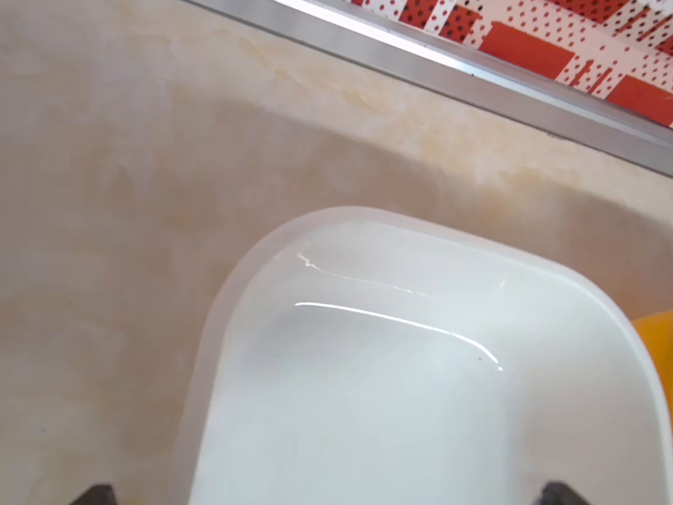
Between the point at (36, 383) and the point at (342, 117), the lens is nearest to the point at (36, 383).
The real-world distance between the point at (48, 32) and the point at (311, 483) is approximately 20.6 cm.
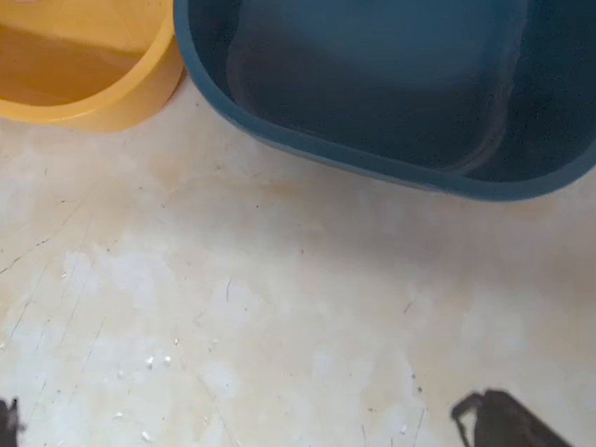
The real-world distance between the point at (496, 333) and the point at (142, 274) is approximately 16.4 cm.
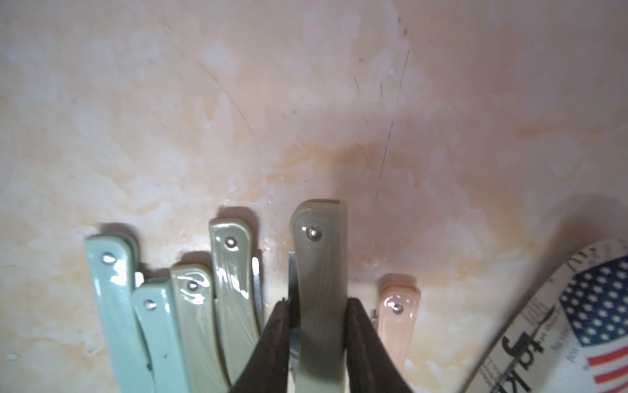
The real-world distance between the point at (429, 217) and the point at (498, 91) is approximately 6.7 cm.
